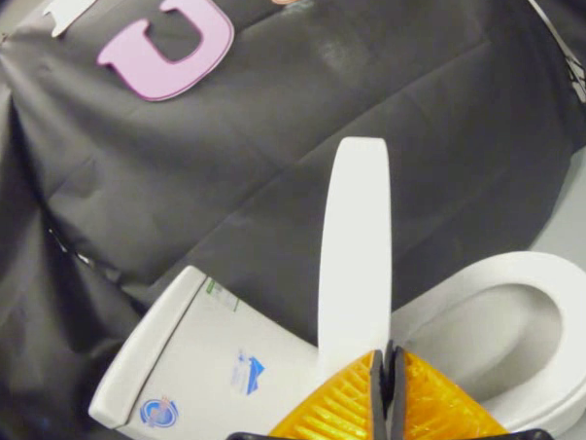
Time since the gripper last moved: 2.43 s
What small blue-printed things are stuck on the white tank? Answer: Stickers
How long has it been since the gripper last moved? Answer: 2.43 s
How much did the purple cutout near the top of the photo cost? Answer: The photo can't tell us what the purple cutout cost.
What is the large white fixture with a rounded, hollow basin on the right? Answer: It is a toilet.
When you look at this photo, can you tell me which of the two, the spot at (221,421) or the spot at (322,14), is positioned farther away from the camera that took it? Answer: the spot at (322,14)
